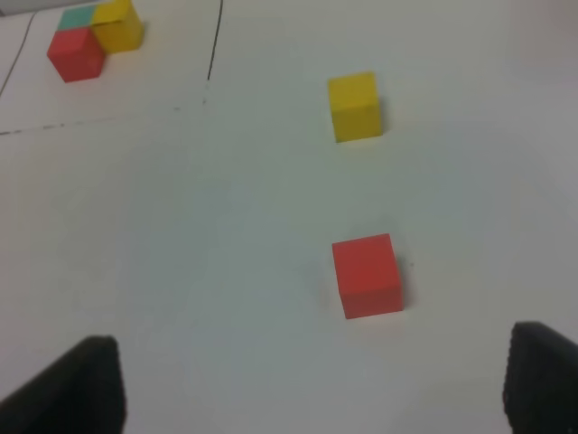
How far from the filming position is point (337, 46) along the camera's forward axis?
0.574m

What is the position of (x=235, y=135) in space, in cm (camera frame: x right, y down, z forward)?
(-5.2, -7.8, 51.6)

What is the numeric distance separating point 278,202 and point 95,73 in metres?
0.284

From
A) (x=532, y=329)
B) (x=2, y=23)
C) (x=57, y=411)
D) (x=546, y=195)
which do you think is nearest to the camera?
(x=57, y=411)

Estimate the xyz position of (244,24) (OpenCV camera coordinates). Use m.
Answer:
(-0.053, -0.217, 0.623)

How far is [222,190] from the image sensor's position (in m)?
0.476

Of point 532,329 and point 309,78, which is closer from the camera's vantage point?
point 532,329

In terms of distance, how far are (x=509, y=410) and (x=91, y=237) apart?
1.337 feet

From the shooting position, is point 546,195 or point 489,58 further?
point 489,58

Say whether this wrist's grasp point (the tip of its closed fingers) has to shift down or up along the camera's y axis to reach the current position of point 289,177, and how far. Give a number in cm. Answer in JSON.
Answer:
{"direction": "up", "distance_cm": 6.5}

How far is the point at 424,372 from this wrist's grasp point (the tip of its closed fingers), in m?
0.260

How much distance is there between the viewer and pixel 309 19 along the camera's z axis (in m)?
0.611

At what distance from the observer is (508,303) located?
0.376 m

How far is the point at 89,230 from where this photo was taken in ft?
1.542

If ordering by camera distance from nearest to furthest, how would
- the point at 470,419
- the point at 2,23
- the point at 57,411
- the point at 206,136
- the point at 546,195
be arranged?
the point at 57,411 < the point at 470,419 < the point at 546,195 < the point at 206,136 < the point at 2,23

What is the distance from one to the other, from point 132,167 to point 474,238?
12.02 inches

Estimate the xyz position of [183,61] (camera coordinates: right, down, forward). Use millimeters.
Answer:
(-116, -168, 596)

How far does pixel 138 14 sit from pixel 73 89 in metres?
0.137

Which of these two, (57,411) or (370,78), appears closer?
(57,411)

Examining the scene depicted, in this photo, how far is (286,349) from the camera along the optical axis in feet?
1.243

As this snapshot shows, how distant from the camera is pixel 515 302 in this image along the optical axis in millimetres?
376

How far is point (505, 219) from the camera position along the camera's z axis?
0.417 meters

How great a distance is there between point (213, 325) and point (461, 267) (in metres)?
0.183

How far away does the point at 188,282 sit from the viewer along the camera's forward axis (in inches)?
16.69

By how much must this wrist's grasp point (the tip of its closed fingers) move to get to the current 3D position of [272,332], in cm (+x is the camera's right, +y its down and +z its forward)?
(-1.6, 5.1, 26.8)

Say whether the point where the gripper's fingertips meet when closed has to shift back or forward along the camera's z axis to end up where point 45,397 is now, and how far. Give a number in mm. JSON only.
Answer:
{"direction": "back", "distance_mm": 30}

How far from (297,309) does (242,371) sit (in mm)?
58
